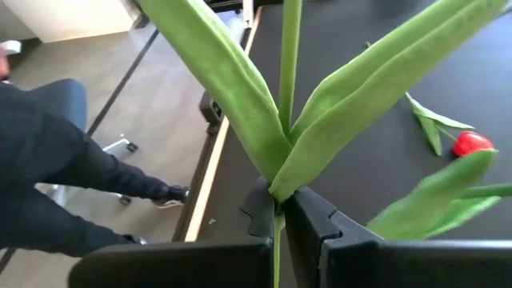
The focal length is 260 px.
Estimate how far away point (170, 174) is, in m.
1.61
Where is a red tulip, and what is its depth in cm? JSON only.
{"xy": [472, 142], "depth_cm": 35.1}
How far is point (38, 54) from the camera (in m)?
3.23
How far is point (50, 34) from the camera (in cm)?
322.0
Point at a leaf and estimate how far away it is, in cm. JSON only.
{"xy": [187, 22], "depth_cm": 8.2}
